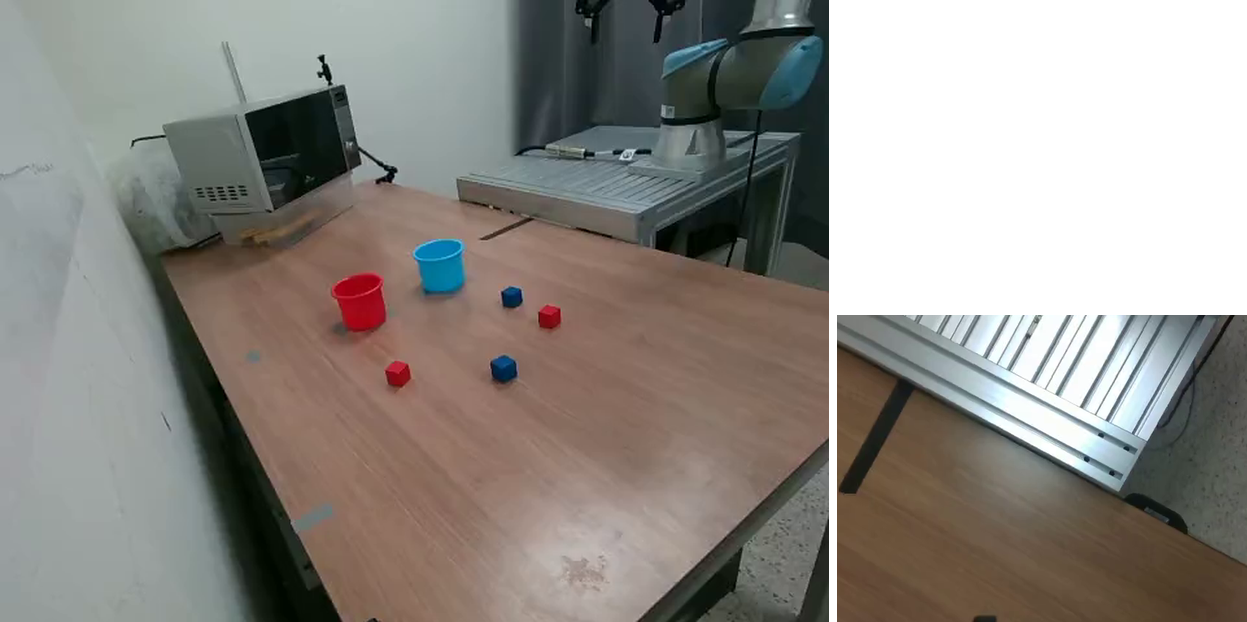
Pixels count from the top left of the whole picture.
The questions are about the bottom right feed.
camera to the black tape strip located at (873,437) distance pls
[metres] 0.556 m.
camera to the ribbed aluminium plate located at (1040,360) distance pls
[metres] 0.499 m.
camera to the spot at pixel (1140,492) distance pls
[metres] 1.257 m.
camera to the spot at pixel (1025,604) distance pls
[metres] 0.516 m.
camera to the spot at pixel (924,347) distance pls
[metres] 0.500 m.
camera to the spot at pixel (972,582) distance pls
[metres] 0.525 m.
